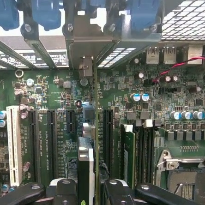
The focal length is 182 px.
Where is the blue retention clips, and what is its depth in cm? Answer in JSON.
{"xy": [45, 10], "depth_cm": 7.6}
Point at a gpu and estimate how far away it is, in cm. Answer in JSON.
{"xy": [86, 169], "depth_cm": 13.4}
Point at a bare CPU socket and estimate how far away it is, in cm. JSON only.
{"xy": [188, 176], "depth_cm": 20.9}
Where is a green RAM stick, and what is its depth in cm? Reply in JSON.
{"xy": [128, 153], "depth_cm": 18.6}
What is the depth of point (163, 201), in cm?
8.6
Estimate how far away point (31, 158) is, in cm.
20.3
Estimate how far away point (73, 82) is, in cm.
19.9
